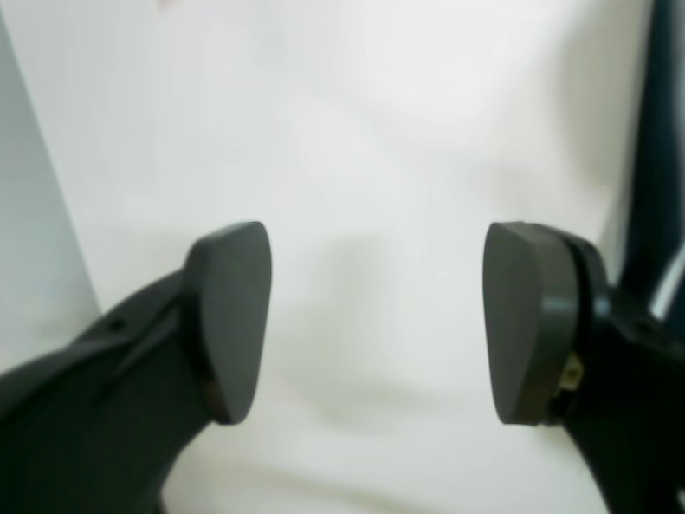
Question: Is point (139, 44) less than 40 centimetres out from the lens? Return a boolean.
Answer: true

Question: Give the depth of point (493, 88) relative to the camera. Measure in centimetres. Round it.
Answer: 16 centimetres

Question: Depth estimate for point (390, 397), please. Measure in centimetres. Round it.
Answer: 21 centimetres

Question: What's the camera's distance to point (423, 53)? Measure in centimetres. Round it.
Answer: 17 centimetres

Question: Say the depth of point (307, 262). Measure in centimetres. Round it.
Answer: 23 centimetres

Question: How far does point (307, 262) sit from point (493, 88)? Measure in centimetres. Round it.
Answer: 11 centimetres

